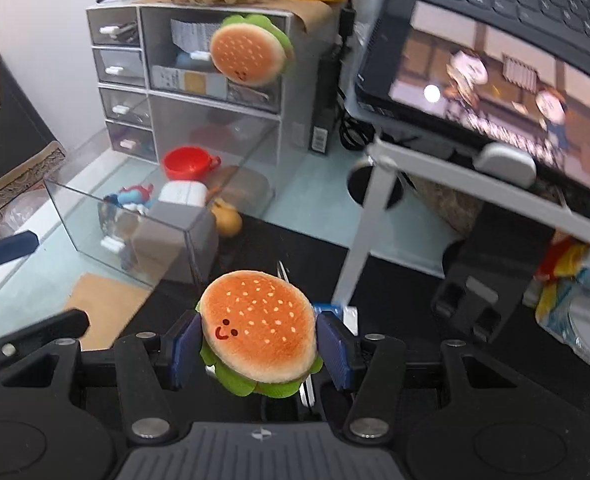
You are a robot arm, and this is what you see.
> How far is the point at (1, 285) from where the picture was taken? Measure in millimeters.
266
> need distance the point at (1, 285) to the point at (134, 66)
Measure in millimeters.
252
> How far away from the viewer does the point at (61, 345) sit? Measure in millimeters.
78
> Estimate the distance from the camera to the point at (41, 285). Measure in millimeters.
272
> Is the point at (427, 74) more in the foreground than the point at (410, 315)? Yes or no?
Yes
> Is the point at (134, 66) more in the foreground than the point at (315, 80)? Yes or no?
Yes
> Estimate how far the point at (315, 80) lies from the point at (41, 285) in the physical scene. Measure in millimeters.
337
